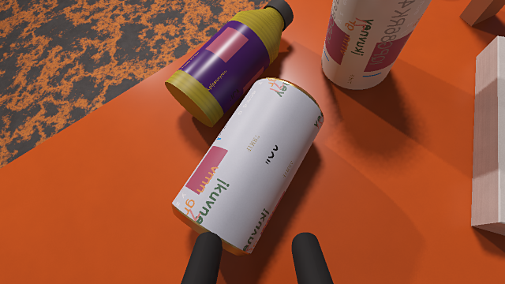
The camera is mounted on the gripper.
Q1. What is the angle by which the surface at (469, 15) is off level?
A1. roughly 90 degrees

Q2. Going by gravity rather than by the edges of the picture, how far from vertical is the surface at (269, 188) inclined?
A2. roughly 40 degrees

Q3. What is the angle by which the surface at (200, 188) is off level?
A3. roughly 21 degrees

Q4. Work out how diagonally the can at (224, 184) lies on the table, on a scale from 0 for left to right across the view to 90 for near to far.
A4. roughly 59 degrees

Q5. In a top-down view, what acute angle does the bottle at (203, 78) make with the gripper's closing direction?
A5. roughly 51 degrees

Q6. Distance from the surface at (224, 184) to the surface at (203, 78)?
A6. roughly 9.5 cm

